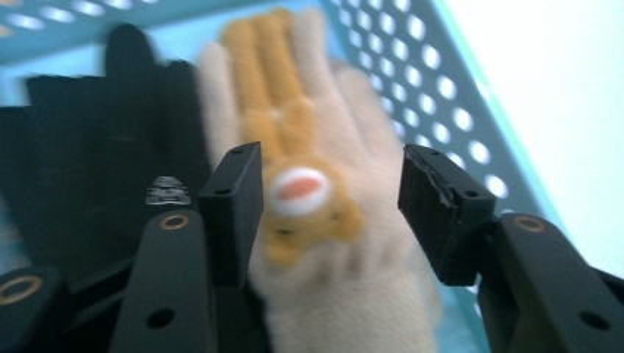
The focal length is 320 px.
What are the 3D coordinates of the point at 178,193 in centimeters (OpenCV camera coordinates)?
(-5.9, 0.7, 14.0)

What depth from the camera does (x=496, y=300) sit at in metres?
0.070

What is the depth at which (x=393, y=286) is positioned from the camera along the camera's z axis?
0.402 feet

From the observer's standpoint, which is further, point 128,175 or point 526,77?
point 526,77

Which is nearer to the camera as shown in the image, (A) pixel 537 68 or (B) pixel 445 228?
(B) pixel 445 228

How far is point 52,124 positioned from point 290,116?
102mm

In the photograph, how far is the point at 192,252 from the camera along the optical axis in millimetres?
64

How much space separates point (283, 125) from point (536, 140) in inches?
7.17

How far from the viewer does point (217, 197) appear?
75mm

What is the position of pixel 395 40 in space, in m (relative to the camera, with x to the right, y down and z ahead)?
(0.041, -0.067, 0.156)

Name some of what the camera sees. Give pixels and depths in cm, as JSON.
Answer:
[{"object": "black glove", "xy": [94, 155], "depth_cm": 13.4}, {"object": "cream glove", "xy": [346, 293], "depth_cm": 12.1}]

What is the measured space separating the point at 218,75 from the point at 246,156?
0.274 ft

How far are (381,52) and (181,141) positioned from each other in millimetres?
111

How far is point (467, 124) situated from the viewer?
0.432 feet

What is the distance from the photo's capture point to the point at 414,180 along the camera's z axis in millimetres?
98

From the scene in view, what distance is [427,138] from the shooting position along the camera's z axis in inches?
6.22

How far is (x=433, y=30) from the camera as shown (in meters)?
0.132

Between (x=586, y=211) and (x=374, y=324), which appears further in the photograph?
(x=586, y=211)
